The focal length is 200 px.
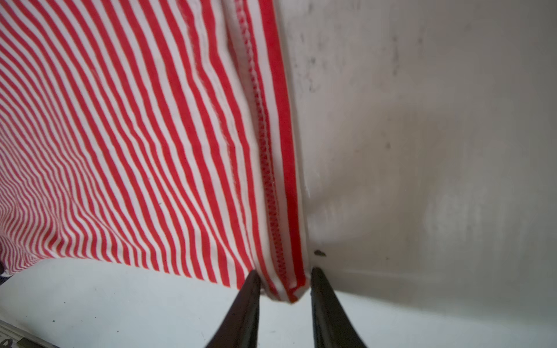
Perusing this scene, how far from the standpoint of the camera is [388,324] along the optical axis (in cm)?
8.9

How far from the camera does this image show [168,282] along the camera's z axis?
0.142 m

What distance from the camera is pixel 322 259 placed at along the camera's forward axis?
89mm

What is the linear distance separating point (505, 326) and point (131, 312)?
0.855 feet

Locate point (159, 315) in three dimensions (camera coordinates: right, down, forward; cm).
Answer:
(-10.7, 11.6, 16.5)

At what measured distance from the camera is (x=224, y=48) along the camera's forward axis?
0.068 m

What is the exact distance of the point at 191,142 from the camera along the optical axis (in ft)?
0.297

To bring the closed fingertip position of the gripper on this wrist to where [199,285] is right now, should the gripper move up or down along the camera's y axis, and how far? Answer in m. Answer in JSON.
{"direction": "down", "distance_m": 0.022}

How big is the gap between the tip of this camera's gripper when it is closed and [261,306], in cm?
3.7

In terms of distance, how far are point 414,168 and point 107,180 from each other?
0.164m

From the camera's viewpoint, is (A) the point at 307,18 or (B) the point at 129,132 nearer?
(A) the point at 307,18

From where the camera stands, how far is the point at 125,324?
0.646 ft

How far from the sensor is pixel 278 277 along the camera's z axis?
3.57 inches

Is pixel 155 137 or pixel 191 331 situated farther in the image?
pixel 191 331

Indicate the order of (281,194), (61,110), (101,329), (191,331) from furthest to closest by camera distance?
1. (101,329)
2. (191,331)
3. (61,110)
4. (281,194)

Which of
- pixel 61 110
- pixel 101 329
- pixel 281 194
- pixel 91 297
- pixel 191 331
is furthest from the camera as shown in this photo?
pixel 101 329

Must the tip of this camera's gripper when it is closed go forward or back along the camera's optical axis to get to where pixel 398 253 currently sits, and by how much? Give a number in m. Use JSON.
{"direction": "back", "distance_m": 0.018}

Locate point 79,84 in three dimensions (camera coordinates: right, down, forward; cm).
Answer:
(-10.8, -4.2, 10.2)

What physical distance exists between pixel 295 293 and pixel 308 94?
8.5cm

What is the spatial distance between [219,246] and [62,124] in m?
0.118

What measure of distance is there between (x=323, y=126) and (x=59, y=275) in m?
0.319

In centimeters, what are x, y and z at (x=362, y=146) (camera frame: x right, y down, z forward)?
(2.7, -0.8, 6.7)

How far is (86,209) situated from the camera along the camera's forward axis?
138 mm

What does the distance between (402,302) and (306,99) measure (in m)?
0.089

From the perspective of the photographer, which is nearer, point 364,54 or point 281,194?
point 364,54

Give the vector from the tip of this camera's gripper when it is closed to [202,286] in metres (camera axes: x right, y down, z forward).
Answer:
(-0.054, 0.023, 0.035)

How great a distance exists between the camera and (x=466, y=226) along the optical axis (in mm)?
65
